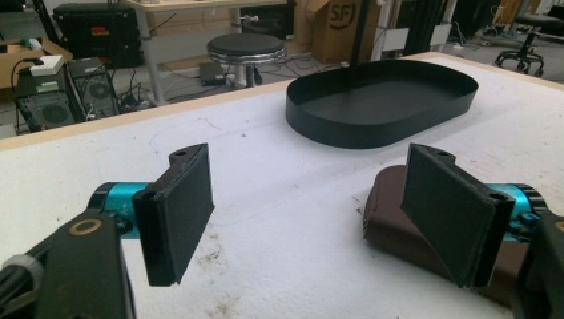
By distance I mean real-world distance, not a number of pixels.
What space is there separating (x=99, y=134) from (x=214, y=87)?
1887 millimetres

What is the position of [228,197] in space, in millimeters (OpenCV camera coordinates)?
(-46, 32, 244)

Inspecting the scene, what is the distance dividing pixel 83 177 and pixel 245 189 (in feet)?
0.494

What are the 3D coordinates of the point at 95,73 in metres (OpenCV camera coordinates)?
(-0.901, -0.414, 1.380)

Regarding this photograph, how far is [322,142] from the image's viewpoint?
31.6 cm

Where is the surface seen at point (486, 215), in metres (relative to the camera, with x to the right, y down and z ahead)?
(0.049, 0.013, 0.068)

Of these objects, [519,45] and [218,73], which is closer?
[218,73]

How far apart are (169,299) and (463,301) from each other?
177 mm

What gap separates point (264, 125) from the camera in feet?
1.142

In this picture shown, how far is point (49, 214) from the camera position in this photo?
225mm

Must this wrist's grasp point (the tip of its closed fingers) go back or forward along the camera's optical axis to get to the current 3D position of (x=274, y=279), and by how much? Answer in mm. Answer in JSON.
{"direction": "forward", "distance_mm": 70}

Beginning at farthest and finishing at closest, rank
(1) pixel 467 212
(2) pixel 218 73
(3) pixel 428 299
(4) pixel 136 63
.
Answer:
(4) pixel 136 63
(2) pixel 218 73
(3) pixel 428 299
(1) pixel 467 212

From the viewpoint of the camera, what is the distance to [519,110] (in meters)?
0.402

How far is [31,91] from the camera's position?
1.136 m

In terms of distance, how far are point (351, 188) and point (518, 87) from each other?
428 millimetres

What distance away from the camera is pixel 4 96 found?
1.803 metres

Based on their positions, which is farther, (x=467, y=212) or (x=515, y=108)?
(x=515, y=108)

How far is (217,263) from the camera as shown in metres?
0.192

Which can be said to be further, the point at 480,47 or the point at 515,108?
the point at 480,47

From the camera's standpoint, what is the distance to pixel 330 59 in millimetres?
2641

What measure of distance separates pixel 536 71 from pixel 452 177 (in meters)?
3.554

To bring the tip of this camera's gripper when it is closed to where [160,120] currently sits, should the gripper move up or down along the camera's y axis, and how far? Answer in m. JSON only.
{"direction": "up", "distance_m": 0.056}

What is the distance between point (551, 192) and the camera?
0.852ft

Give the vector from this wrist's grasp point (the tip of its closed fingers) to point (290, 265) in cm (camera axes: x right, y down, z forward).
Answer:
(-0.4, 6.3, 7.9)

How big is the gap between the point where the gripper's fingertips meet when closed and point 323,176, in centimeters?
16.0

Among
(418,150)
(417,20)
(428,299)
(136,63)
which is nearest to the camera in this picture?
(418,150)

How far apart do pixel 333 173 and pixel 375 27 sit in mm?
2306
